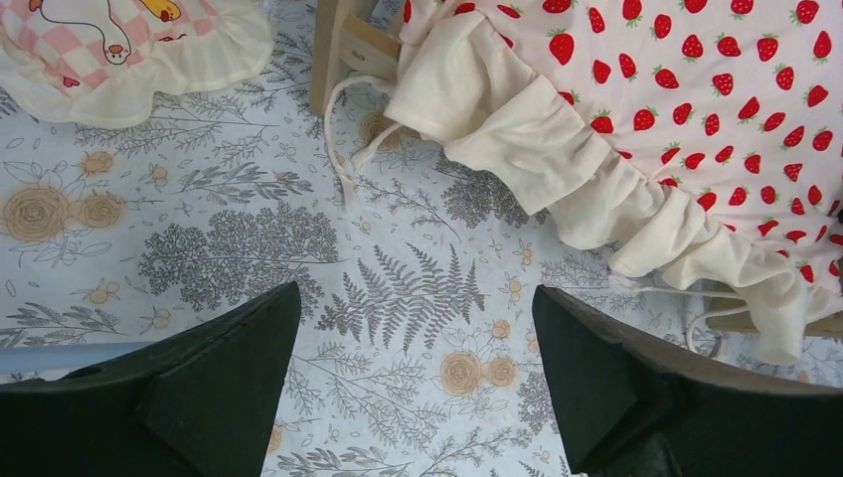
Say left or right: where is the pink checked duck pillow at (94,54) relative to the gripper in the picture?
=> Left
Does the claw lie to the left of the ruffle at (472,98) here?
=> Yep
